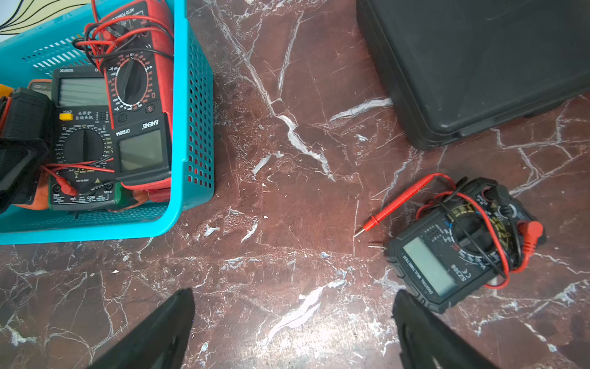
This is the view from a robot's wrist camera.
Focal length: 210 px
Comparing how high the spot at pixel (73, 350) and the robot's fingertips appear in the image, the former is lower.
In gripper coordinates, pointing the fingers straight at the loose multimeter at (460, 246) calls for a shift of 149 mm right and 41 mm down.
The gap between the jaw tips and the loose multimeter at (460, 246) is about 173 mm.
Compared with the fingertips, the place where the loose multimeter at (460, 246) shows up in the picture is higher.
